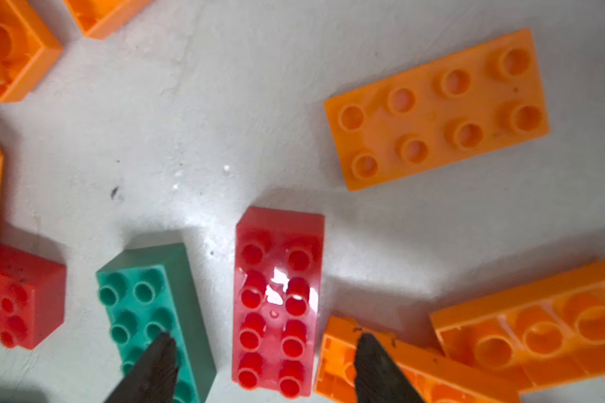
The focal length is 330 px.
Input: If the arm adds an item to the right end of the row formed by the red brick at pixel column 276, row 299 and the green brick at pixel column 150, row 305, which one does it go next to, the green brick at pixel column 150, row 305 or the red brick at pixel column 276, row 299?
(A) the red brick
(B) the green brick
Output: (A) the red brick
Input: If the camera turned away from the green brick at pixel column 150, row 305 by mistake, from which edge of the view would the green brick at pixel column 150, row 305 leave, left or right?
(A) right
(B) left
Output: (B) left
